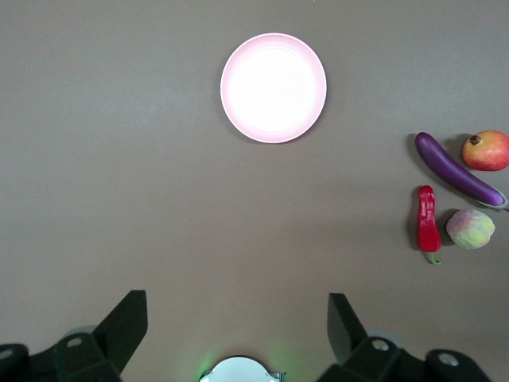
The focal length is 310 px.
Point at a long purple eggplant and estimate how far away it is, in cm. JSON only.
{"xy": [439, 161], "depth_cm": 58.8}
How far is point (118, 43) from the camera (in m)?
0.593
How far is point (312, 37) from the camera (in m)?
0.582
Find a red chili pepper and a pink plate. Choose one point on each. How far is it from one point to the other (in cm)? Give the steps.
Red chili pepper: at (428, 236), depth ≈ 61.9 cm
Pink plate: at (273, 79), depth ≈ 59.2 cm
Difference in the image plane ≈ 43.9 cm
Depth difference = 61.9 − 59.2 = 2.7 cm
Distance = √(difference in the image plane² + depth difference²) = √(43.9² + 2.7²) = 44.0 cm
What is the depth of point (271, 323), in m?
0.697
